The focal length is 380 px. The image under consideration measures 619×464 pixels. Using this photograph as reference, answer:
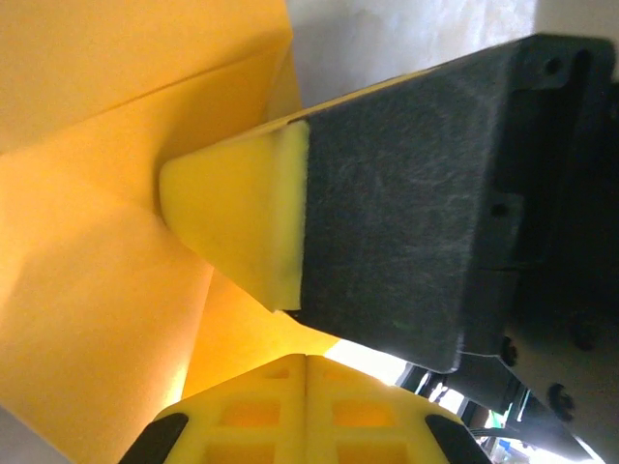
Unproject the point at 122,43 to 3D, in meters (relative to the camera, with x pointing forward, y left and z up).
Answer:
(0.070, 0.034, 0.036)

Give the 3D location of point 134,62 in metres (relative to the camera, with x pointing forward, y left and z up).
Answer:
(0.073, 0.033, 0.034)

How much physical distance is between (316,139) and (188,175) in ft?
0.097

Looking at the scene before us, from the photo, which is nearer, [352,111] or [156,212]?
[352,111]

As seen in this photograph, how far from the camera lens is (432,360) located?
2.85 inches

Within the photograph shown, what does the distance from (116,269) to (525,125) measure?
8.7 centimetres

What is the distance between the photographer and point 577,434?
0.218ft

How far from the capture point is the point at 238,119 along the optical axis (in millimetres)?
97

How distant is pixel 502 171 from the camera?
0.073 m

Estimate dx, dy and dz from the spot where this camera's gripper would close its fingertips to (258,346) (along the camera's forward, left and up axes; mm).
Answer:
(40, 16, -5)

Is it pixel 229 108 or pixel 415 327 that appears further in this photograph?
pixel 229 108

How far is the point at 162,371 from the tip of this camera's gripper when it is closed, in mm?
39

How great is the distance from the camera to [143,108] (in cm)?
7.7

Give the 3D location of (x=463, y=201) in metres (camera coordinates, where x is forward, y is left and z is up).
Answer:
(0.062, -0.026, 0.006)

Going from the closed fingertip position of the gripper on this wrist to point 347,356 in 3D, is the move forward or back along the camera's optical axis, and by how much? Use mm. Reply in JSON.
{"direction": "forward", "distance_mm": 110}

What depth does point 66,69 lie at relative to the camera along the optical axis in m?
0.065

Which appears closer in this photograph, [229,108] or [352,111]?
[352,111]

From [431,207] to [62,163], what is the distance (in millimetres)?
66

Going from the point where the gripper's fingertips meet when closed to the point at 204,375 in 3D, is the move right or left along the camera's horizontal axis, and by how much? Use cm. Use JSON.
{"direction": "left", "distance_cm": 3.1}

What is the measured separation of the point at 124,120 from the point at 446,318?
0.237 feet

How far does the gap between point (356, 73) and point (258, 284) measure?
95 millimetres

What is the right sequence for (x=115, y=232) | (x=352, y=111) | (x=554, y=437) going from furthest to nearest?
(x=554, y=437) > (x=115, y=232) > (x=352, y=111)

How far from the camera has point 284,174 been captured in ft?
0.197

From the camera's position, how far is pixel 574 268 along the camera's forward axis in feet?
0.228

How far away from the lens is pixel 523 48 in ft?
0.199

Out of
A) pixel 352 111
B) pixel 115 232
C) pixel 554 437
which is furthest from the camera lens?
pixel 554 437
